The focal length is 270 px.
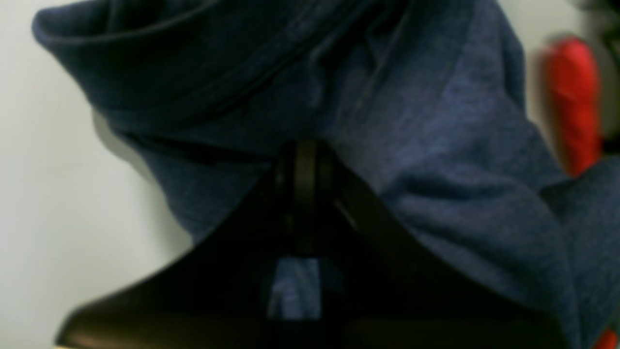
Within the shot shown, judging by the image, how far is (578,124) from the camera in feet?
0.449

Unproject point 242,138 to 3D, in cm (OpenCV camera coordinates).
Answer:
(-2.9, -1.5, 11.1)

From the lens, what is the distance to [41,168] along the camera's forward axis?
0.373 feet

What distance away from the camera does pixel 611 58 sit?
0.144 m

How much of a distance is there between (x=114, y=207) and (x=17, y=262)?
0.158 ft

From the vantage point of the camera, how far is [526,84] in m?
0.139

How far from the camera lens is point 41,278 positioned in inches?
4.58

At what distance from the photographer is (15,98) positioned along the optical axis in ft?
0.363

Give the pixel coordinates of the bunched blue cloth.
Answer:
(436, 159)

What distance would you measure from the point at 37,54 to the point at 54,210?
0.221 ft

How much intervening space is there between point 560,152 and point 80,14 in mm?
232

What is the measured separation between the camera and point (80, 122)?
11.5 cm

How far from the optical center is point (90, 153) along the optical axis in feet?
0.380

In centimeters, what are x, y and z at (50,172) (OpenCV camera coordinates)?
(-11.3, -0.1, 11.4)

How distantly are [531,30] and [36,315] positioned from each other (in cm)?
27.8
